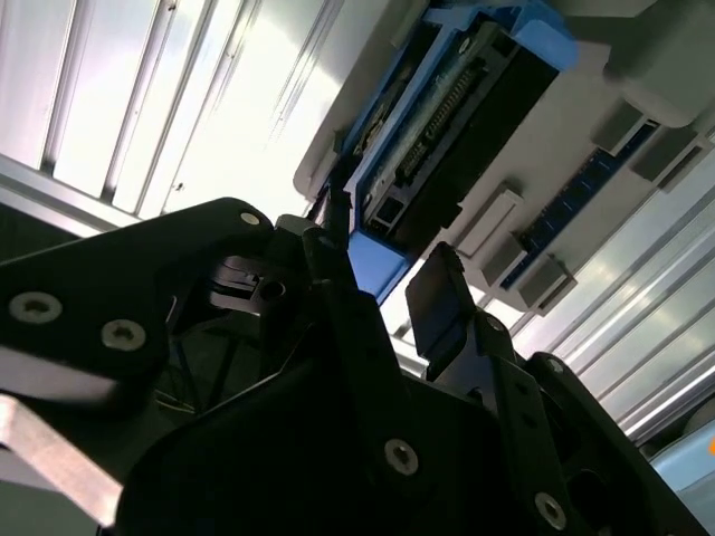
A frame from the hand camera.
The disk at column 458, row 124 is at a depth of 12.5 centimetres.
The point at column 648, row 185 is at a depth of 29.1 centimetres.
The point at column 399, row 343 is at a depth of 36.9 centimetres.
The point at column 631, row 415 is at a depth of 41.6 centimetres.
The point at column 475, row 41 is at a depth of 12.3 centimetres.
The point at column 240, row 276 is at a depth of 10.4 centimetres.
